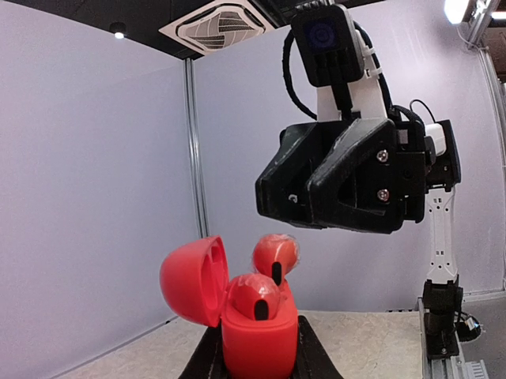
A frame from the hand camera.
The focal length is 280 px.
How far from the red charging case at (258, 347) is the earbud at (255, 295) in inches? Answer in JSON. Answer: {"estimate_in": 0.5}
what depth is the red charging case at
Report lengths in inches. Answer in JSON. Answer: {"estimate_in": 2.4}
How wide is the earbud at (255, 295), for grasping purposes in inches? Answer in JSON. Answer: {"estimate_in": 0.5}
Give the depth of the lid at (194, 272) relative to the camera. Report lengths in inches. Answer in JSON. Answer: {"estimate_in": 2.6}
